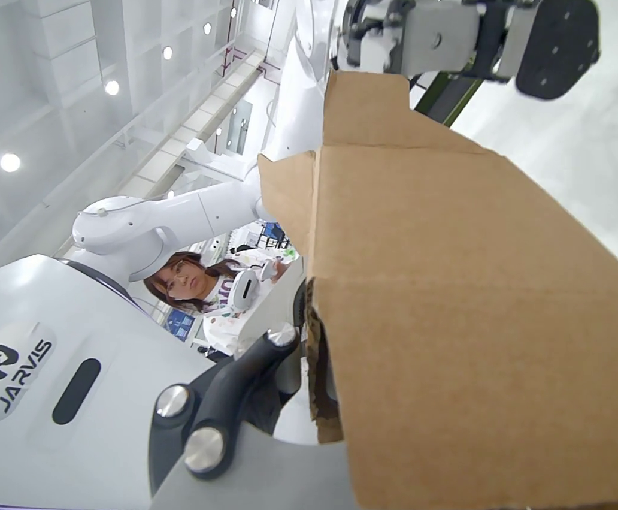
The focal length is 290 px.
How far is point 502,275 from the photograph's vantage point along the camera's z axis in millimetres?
66

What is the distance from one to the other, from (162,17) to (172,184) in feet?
8.557

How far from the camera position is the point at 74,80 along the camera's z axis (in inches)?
150.08

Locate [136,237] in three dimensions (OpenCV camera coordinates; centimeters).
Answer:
(-27.3, -3.0, 47.0)

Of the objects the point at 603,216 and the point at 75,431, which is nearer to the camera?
the point at 603,216

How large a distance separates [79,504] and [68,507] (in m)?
0.011

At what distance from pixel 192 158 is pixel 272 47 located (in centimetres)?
270.6

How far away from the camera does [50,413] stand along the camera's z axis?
29.0 cm

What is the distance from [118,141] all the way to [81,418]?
5.545 m

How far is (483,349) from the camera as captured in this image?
2.19 inches

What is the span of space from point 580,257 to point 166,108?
6.394 metres

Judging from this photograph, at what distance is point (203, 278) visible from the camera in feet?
3.508

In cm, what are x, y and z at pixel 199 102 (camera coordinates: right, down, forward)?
(-219.8, -308.8, 579.1)

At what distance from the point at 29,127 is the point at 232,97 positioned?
336.5 centimetres

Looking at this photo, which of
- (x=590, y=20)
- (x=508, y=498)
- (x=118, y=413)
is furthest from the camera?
(x=118, y=413)

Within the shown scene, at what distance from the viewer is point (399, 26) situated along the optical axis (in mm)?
165

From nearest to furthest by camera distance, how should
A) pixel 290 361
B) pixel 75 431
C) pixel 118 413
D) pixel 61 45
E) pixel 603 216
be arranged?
pixel 290 361 → pixel 603 216 → pixel 75 431 → pixel 118 413 → pixel 61 45

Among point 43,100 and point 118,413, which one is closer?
point 118,413

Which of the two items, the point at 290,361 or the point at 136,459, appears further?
the point at 136,459

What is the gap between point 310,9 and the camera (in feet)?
0.892

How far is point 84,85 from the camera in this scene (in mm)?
3958

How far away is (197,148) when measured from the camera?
530.3 centimetres

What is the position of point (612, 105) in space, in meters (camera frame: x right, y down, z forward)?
(0.270, -0.133, 0.212)
